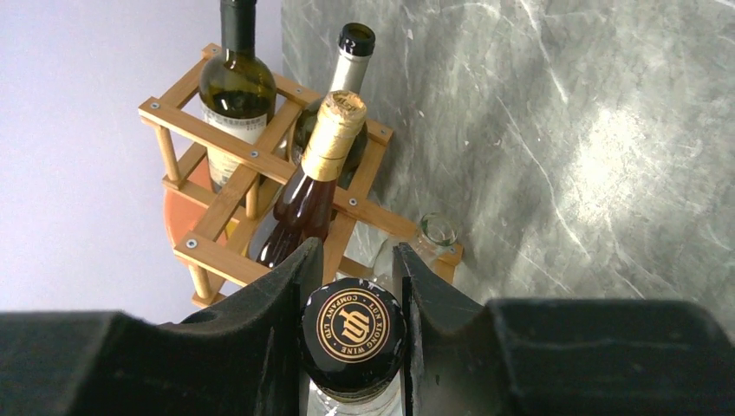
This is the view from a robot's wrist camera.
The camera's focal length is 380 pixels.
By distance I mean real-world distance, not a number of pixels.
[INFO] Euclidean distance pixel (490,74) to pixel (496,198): 9.8 centimeters.
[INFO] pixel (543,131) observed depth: 25.7 centimeters.
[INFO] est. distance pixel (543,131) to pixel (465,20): 11.0 centimeters.
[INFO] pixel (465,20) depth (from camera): 29.4 centimeters.
